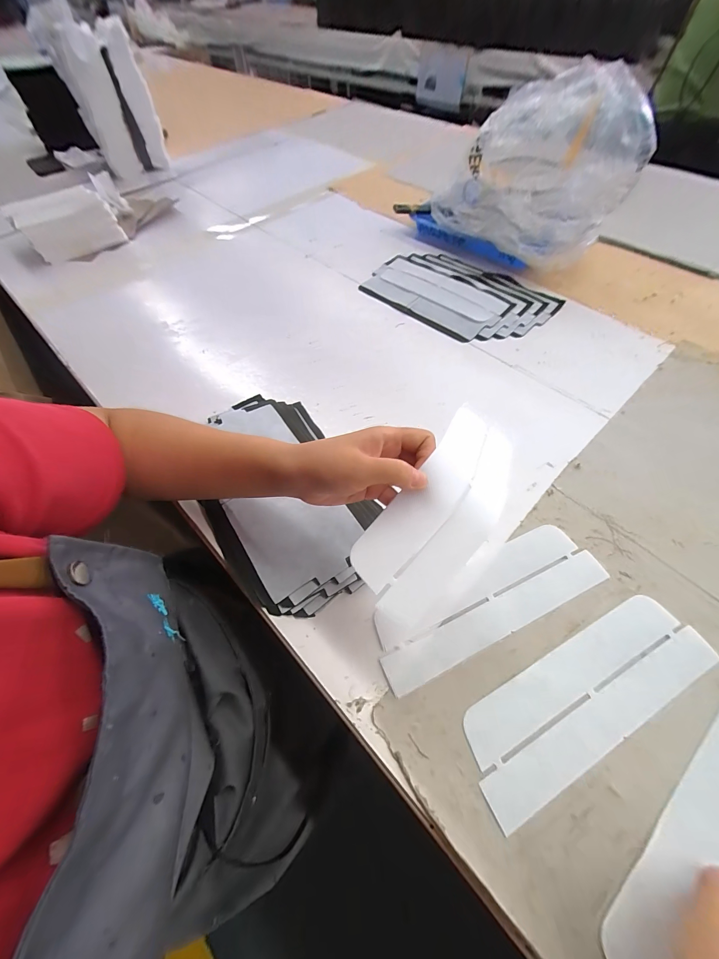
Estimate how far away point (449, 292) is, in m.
0.547
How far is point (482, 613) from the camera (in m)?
0.299
